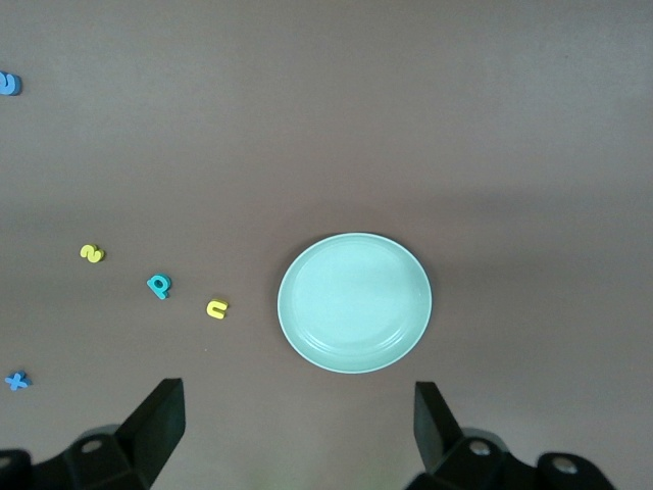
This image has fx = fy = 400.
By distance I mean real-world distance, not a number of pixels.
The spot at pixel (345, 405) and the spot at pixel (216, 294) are 10 inches apart.
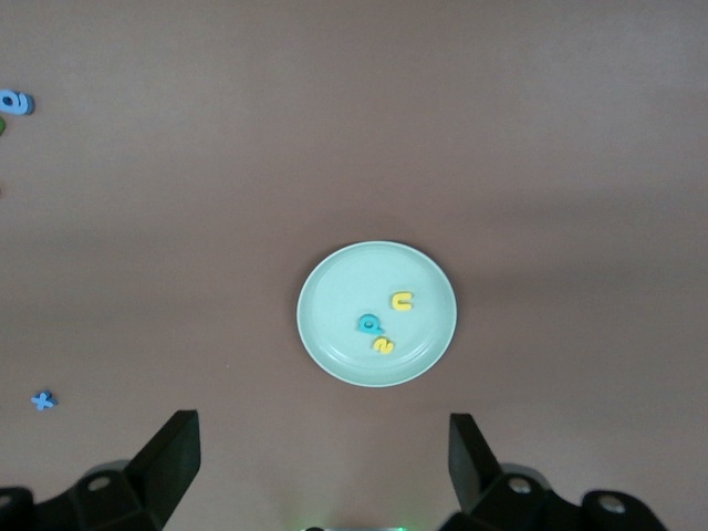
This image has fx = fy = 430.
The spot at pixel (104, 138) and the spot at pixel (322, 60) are 11 inches apart.
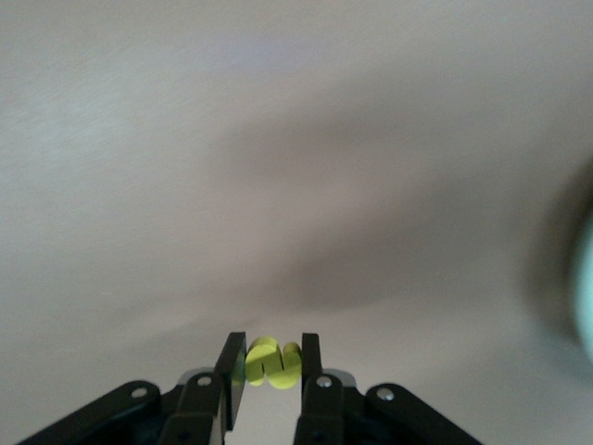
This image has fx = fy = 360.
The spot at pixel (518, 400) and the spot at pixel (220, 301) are 8 inches apart.
